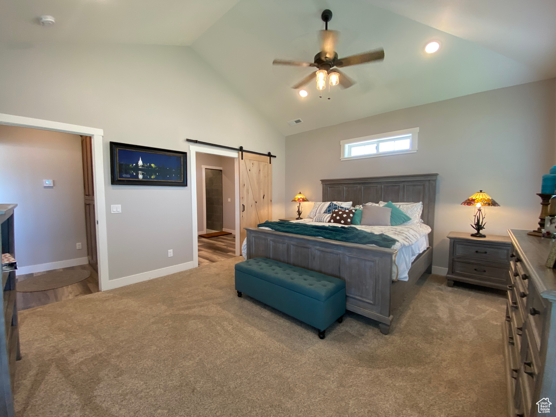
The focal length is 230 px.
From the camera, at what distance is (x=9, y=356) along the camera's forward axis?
1.40 metres

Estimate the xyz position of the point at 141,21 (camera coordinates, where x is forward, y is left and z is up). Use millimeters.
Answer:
(2746, 1612, 2215)

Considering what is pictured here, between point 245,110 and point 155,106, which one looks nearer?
point 155,106

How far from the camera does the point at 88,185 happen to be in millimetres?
4004

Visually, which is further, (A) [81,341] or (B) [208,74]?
(B) [208,74]

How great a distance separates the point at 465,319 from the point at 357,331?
116 centimetres

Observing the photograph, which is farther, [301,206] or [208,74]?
[301,206]

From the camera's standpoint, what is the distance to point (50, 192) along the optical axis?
391cm

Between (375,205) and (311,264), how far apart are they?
5.15 feet

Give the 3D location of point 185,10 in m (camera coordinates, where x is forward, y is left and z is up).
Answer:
(2.81, 1.12, 2.40)

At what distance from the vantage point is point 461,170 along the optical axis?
3.44m

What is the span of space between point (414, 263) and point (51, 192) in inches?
222

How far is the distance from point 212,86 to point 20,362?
4206 mm

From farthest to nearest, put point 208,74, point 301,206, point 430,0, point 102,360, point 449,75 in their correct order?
point 301,206, point 208,74, point 449,75, point 430,0, point 102,360

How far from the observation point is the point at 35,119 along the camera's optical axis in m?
2.56

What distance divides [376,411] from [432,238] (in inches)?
121

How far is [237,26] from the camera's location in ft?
10.5

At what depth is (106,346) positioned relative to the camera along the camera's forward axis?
1973 mm

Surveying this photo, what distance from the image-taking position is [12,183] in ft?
11.7

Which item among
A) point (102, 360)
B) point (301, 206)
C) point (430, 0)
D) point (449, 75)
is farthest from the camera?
point (301, 206)

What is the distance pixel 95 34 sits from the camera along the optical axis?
2721mm

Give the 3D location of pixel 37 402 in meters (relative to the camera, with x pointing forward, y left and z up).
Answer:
(1.45, 1.50, -1.20)

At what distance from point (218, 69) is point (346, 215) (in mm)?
3374
